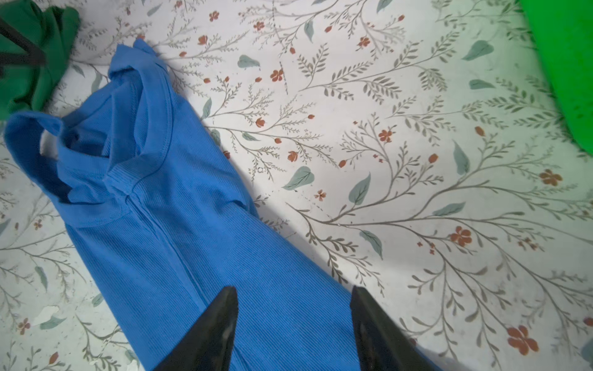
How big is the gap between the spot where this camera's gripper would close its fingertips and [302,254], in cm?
9.1

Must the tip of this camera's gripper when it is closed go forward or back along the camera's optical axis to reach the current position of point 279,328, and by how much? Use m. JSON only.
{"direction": "forward", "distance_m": 0.082}

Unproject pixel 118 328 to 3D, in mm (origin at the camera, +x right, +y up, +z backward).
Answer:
(-175, -137, -205)

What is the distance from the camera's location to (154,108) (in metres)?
0.243

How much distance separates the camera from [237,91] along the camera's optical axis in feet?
0.832

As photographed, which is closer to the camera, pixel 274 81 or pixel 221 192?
pixel 221 192

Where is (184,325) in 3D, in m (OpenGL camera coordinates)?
(-0.101, -0.124, -0.189)

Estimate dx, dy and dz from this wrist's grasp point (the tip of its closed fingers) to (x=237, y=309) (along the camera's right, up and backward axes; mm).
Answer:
(-26, -7, -4)

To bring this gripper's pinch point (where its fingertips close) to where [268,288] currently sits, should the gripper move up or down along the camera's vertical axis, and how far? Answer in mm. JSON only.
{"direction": "down", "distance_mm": 39}

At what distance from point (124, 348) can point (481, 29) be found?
473mm

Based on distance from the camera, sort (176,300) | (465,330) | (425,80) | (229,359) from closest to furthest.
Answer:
(229,359) < (465,330) < (176,300) < (425,80)

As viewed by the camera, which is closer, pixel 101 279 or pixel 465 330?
pixel 465 330

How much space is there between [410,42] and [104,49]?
0.426 metres

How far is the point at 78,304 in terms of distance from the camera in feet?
0.715

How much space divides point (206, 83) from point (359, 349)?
0.291 m

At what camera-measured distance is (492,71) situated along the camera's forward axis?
20.8cm

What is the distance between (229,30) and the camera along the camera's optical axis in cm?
28.0

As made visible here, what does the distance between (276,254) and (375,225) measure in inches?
3.68

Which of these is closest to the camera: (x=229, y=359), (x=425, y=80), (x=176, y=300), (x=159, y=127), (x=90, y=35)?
(x=229, y=359)

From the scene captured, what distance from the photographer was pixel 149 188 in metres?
0.210

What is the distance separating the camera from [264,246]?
0.186 metres

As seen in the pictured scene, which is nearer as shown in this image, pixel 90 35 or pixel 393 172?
pixel 393 172

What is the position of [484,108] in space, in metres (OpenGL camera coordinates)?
(0.184, 0.065, -0.200)

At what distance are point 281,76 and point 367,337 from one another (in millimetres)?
245

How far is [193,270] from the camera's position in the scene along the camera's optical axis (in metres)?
0.191

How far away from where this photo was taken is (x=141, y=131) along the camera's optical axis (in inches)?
9.76

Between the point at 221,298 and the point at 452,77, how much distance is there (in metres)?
0.273
